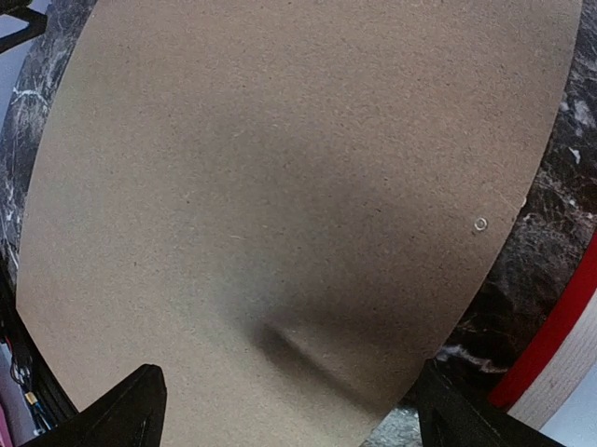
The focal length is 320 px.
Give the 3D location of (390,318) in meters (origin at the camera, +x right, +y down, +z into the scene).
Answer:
(0.034, 0.032, 0.102)

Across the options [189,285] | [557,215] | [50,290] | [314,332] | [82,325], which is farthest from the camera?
[50,290]

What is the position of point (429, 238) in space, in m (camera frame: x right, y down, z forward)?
(0.045, 0.005, 0.098)

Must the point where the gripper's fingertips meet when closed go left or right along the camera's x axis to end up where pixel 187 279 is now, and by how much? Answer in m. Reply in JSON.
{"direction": "left", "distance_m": 0.046}

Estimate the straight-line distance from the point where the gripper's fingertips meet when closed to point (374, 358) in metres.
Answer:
0.03

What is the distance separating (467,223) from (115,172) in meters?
0.17

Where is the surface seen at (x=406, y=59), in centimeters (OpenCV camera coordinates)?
(4.1, -5.9, 9.9)

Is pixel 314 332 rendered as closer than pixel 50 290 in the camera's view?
Yes

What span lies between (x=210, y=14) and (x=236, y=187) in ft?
0.31

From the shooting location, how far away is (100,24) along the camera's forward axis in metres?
0.18

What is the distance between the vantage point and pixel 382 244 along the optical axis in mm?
104

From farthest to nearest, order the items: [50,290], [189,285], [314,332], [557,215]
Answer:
[50,290] → [189,285] → [314,332] → [557,215]

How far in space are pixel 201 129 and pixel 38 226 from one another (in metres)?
0.20

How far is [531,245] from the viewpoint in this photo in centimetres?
8.4

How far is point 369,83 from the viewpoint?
0.342 feet

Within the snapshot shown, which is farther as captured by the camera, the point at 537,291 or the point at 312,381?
the point at 312,381

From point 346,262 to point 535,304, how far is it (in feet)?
0.23

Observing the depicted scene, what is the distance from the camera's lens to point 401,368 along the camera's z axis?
0.328 ft

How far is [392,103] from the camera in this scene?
0.332 ft

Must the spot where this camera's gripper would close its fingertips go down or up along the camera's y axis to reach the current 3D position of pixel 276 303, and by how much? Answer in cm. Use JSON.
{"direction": "up", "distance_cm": 2.2}

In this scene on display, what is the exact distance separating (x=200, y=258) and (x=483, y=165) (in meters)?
0.12

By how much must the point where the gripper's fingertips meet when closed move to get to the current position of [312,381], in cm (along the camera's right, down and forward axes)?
(0.8, 0.9, 2.1)

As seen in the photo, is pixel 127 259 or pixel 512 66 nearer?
pixel 512 66

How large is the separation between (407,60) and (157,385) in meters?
0.14

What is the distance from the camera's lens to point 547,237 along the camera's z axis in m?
0.08

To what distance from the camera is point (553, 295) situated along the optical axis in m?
0.08

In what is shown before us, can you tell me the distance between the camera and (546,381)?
2.93 inches
